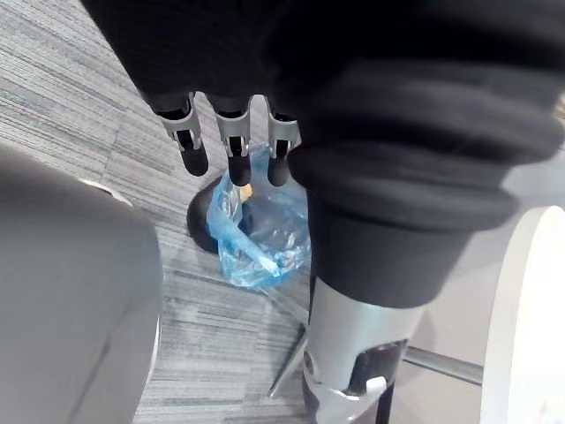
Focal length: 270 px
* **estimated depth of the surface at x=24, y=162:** 5.7 in
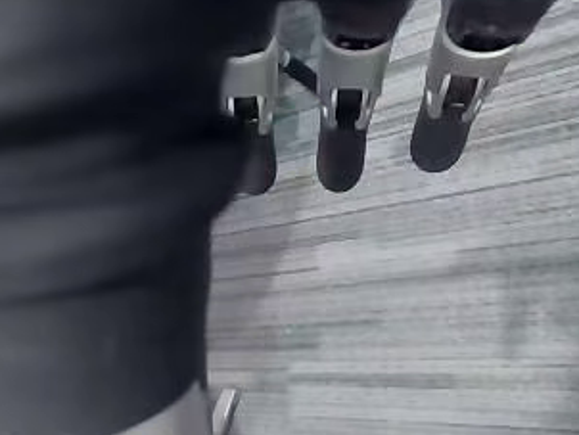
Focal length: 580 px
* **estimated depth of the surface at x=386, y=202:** 27.3 in
